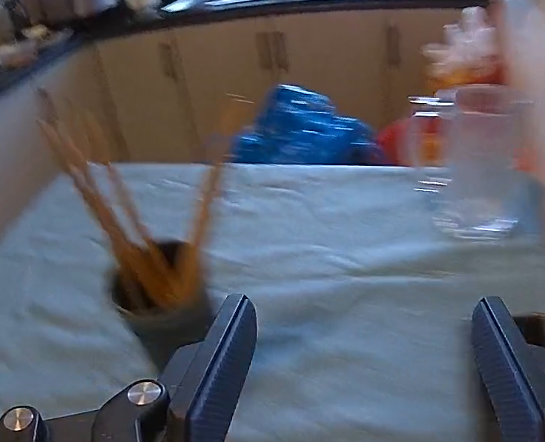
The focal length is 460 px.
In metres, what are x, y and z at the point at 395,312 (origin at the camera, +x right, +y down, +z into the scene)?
(0.108, 0.084, 0.395)

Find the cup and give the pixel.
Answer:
(164, 304)

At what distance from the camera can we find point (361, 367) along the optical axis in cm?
35.6

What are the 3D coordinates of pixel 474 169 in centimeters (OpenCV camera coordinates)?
(19.7, -4.9, 41.4)

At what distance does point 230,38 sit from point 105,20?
59.1 centimetres

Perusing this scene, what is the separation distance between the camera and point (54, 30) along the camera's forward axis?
1.547 metres

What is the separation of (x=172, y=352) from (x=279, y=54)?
1.270 meters

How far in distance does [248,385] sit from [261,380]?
1.1cm

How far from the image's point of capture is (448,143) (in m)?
0.422

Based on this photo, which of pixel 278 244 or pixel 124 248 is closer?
pixel 124 248

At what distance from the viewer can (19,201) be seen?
129.7 cm

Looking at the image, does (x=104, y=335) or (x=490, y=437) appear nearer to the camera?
(x=490, y=437)

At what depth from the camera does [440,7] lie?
1.209m

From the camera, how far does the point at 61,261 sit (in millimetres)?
530

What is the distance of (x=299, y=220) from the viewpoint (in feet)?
1.739

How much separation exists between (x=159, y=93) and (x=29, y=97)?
0.514m

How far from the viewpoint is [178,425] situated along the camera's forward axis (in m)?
0.077

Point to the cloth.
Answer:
(357, 415)

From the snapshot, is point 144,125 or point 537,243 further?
point 144,125
